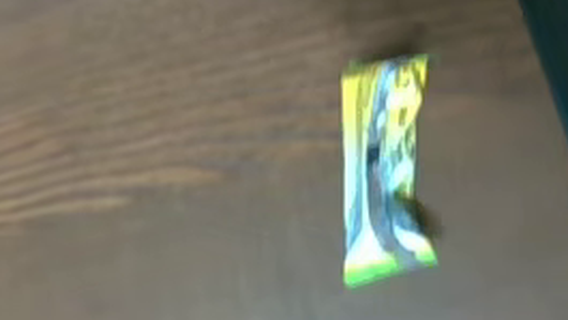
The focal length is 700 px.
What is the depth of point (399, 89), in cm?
36.2
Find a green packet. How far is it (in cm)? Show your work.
Position in the image: (389, 250)
Opposite edges: (381, 60), (390, 274)
Span in pixels = √((390 − 381)² + (274 − 60)²) = 214 px
True span ≈ 11.4 cm
Distance = focal length × true span ÷ span in pixels = 700 × 11.4 ÷ 214 = 37.3 cm
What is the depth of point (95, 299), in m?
0.434
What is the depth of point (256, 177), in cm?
41.2
